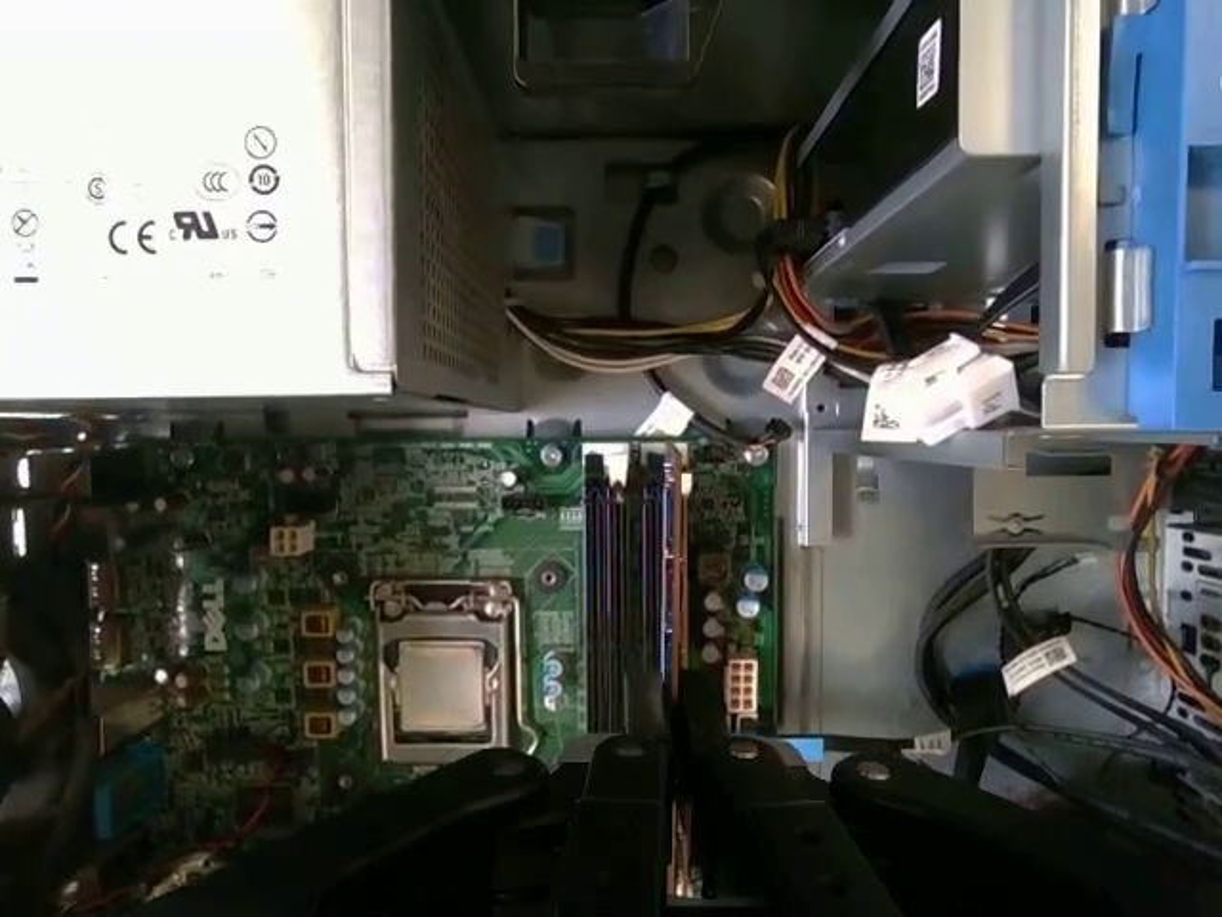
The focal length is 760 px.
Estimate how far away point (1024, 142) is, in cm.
12.0
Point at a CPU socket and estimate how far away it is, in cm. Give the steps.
Pixel: (447, 640)
Edge pixels: (380, 672), (514, 672)
Span in pixels = 514 - 380 = 134 px
Real span ≈ 4.7 cm
Distance = focal length · real span / span in pixels = 760 · 4.7 / 134 = 26.7 cm
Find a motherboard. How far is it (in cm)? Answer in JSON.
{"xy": [333, 619], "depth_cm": 26.5}
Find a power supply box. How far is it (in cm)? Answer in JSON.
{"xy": [249, 190], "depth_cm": 12.2}
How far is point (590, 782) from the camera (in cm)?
10.2
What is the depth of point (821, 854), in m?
0.084
